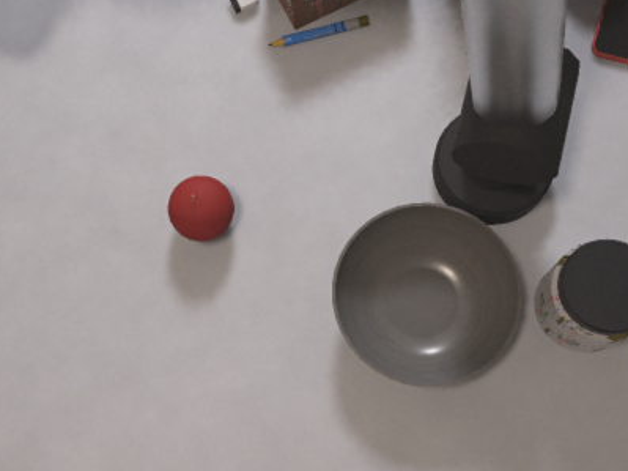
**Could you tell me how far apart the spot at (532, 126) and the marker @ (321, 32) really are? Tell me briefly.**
Close to 300 millimetres.

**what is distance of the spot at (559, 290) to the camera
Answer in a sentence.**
It's about 697 millimetres away.

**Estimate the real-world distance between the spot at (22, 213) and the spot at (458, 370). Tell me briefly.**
Looks like 458 millimetres.

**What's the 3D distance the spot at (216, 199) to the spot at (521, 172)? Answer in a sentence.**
It comes to 274 millimetres.

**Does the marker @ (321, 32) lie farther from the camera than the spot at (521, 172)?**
Yes.

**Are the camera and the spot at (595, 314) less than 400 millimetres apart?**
No.

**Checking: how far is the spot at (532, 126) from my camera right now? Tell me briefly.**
About 640 millimetres from the camera.

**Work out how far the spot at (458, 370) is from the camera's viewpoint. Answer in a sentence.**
I'd say 744 millimetres.

